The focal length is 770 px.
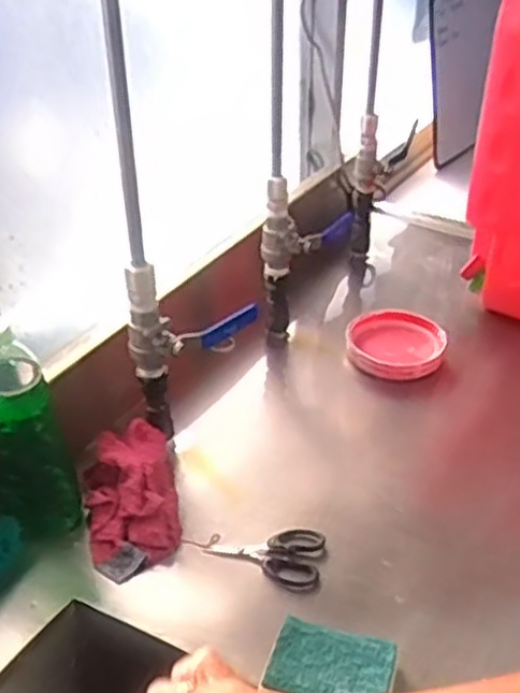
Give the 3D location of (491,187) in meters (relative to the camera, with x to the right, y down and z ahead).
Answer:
(0.276, -0.181, 0.933)

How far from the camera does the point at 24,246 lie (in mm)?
824

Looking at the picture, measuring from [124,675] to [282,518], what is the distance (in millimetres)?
218

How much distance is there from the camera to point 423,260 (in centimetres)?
124.6

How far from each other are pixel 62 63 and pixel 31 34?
0.136 ft

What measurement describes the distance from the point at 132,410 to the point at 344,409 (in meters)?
0.295

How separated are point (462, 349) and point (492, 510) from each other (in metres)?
0.263

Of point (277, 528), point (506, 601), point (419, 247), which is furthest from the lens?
point (419, 247)

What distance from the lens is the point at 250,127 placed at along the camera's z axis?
892 mm

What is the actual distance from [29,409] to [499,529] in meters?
0.449

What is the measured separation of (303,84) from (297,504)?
0.683 m

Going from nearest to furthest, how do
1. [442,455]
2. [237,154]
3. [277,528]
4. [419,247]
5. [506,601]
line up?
[506,601] < [277,528] < [442,455] < [237,154] < [419,247]

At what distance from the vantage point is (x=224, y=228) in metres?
0.982

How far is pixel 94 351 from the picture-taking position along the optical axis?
0.773 meters

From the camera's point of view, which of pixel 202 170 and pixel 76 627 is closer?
pixel 76 627

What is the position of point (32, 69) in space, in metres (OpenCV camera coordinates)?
(-0.205, -0.245, 0.796)

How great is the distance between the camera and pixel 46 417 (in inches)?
26.24

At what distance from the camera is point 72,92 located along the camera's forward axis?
833 mm

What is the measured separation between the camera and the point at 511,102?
2.835ft

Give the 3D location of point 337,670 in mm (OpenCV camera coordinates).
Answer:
(59, 249, 552)

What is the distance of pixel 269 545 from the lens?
2.260ft

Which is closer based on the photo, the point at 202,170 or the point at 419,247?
the point at 202,170
